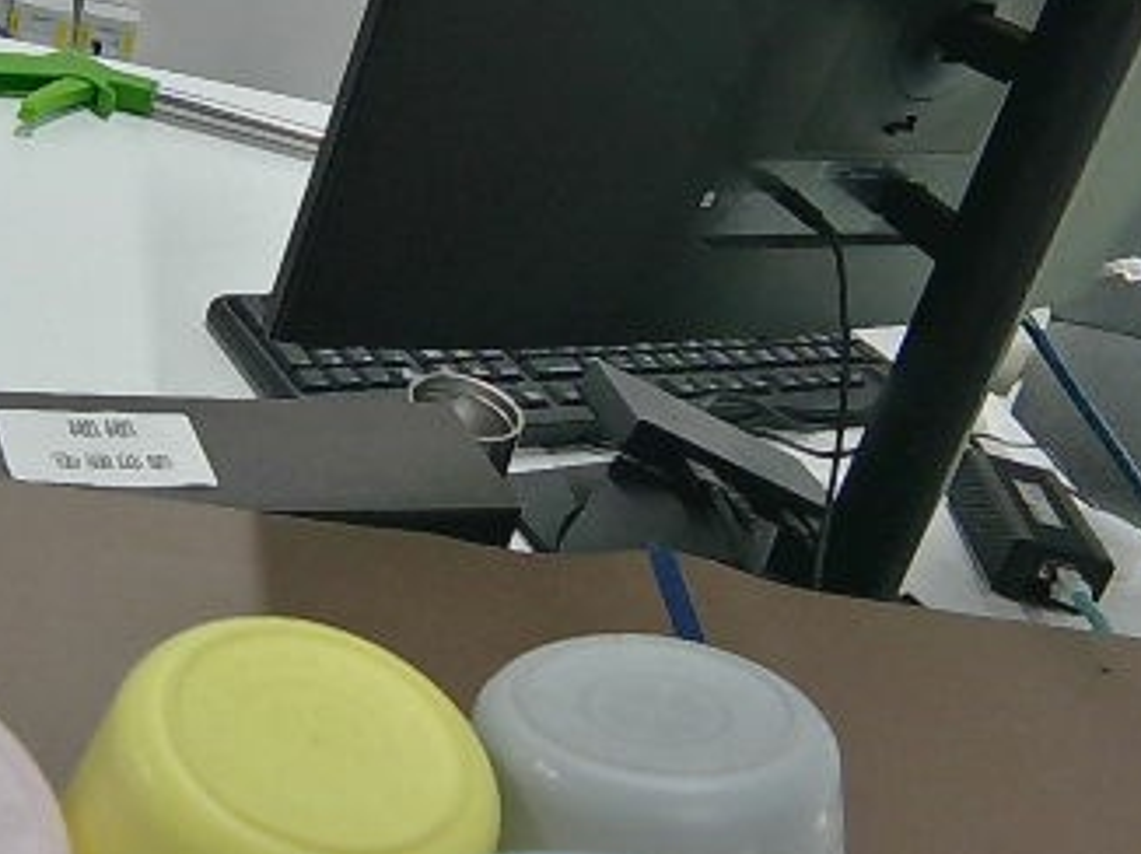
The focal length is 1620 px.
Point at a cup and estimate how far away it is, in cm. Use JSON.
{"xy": [656, 750], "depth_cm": 24.4}
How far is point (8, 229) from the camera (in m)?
0.915
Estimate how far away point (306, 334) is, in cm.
60.3
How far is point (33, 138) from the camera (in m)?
1.028
